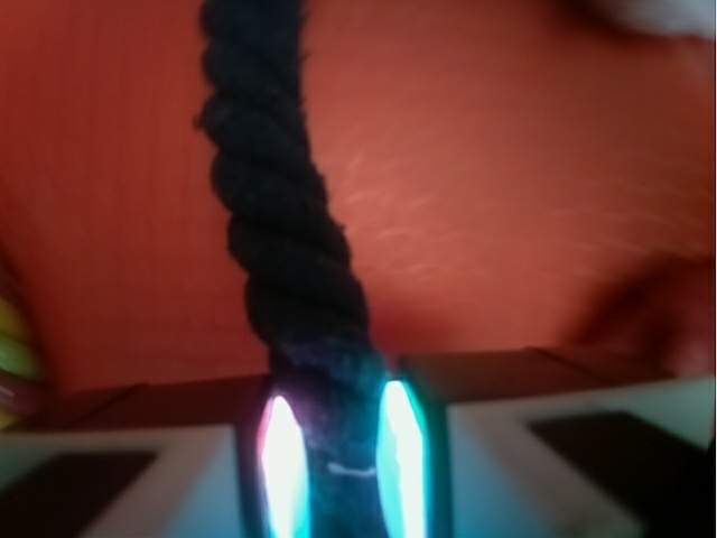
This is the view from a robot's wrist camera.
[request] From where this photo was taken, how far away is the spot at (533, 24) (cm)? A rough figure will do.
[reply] 9
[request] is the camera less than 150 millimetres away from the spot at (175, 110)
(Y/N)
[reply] Y
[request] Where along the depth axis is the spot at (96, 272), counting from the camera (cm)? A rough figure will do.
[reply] 9
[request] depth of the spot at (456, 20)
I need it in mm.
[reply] 88
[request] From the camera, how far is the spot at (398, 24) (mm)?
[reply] 88
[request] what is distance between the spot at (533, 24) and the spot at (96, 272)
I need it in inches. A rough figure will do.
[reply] 5
